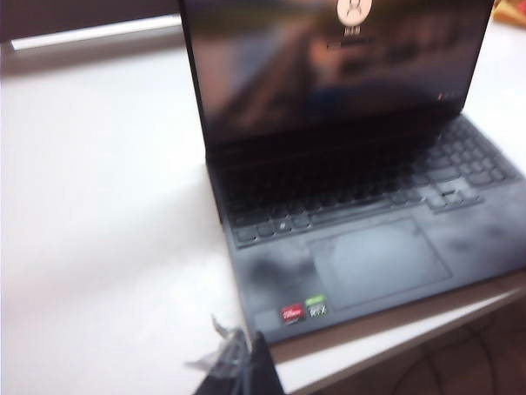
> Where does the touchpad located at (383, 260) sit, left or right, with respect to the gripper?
right
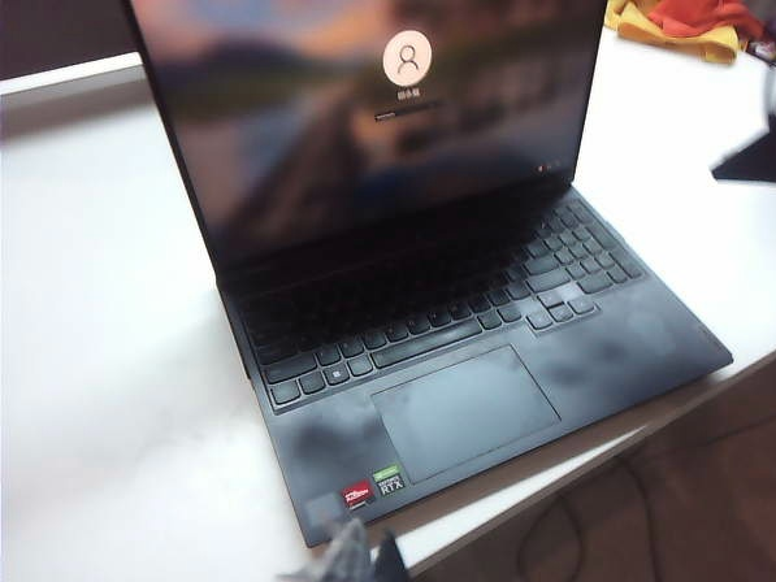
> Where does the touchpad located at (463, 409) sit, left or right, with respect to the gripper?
right
